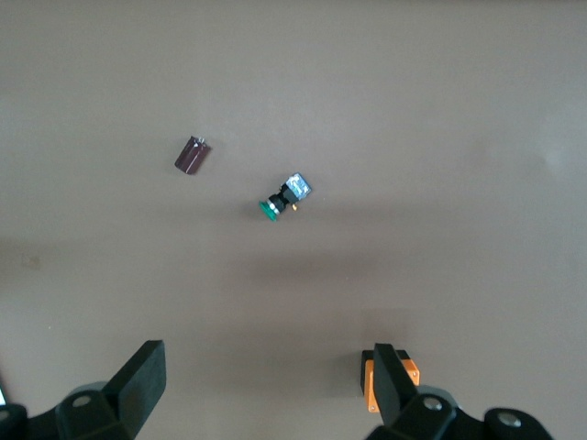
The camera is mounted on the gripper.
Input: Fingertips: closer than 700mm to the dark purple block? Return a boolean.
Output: True
